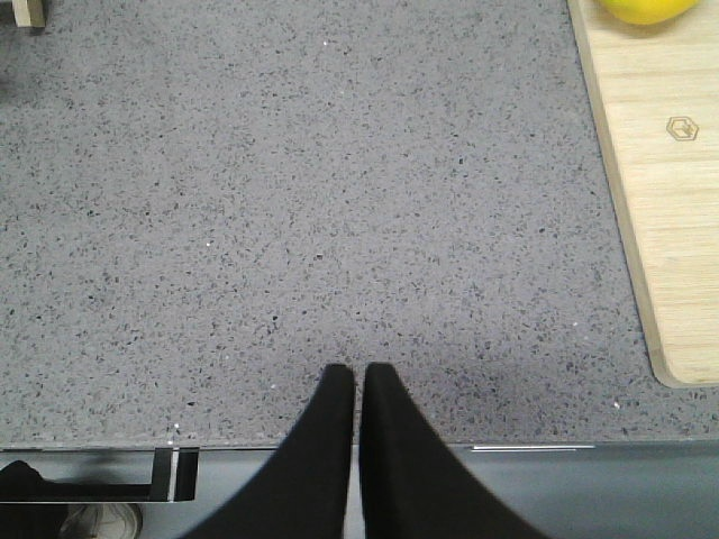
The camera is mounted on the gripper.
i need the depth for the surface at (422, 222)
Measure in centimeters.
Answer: 31.8 cm
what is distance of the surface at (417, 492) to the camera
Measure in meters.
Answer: 0.069 m
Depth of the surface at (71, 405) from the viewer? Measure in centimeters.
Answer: 28.6 cm
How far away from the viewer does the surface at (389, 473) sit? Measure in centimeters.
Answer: 7.5 cm
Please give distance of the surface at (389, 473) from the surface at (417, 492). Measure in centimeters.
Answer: 0.7 cm
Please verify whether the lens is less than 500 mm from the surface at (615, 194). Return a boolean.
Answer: True
